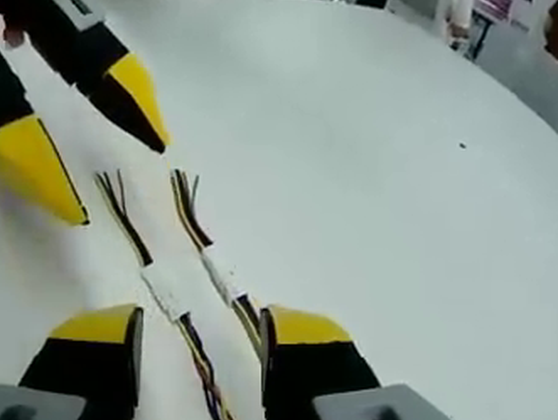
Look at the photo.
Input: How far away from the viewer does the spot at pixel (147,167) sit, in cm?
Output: Somewhere near 22.8 cm.
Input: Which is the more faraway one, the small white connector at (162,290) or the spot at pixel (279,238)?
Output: The spot at pixel (279,238) is farther.
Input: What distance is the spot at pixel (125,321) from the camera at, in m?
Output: The camera is 0.100 m from the spot at pixel (125,321).
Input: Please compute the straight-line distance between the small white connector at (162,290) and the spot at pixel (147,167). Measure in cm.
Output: Straight line: 9.3 cm.
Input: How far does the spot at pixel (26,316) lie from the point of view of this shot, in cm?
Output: The spot at pixel (26,316) sits about 13.6 cm away.
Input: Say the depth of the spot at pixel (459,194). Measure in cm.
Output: It's about 33.3 cm away.
